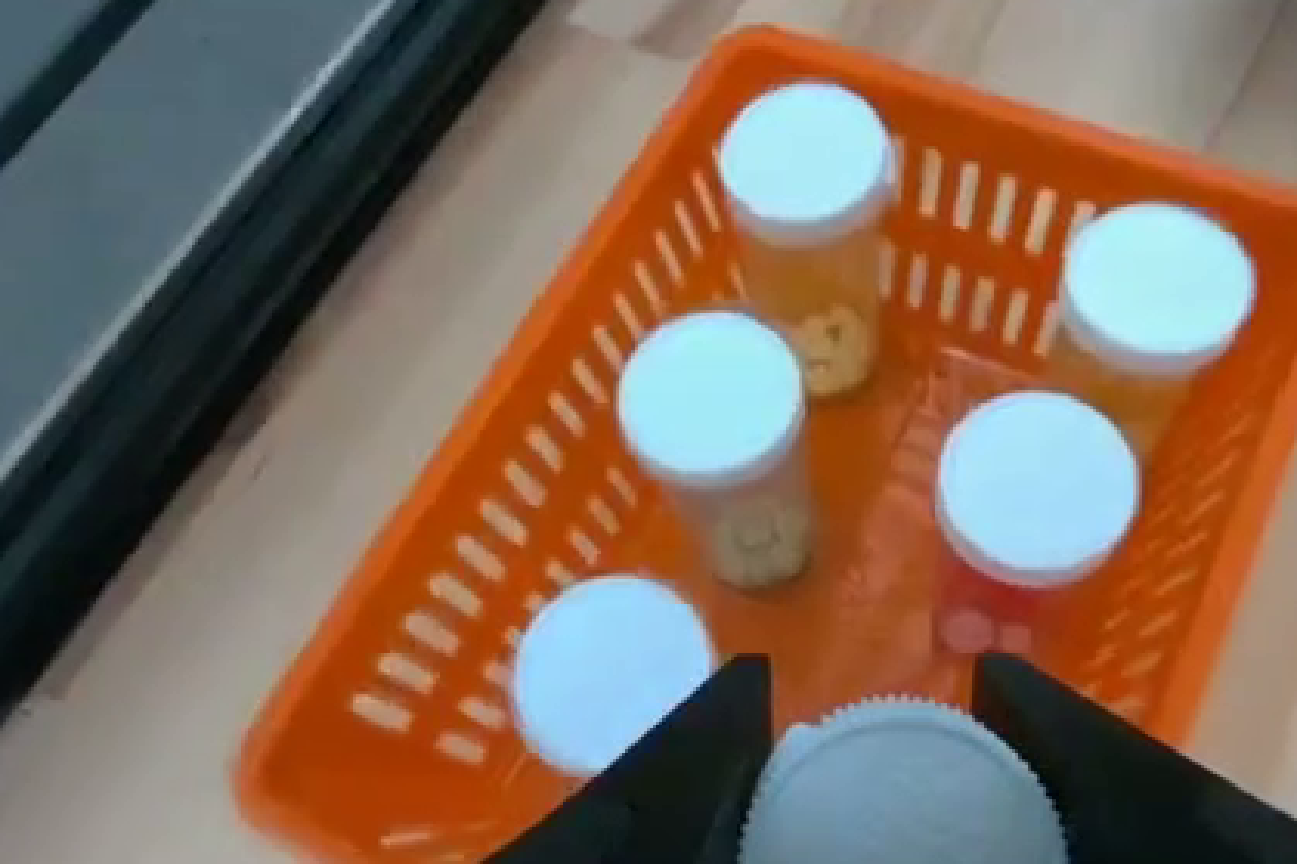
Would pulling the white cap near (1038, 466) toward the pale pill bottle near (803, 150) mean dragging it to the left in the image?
yes
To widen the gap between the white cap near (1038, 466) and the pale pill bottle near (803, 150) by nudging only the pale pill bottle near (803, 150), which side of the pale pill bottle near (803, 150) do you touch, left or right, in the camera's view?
right
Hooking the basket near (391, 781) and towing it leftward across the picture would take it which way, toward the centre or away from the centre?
away from the centre
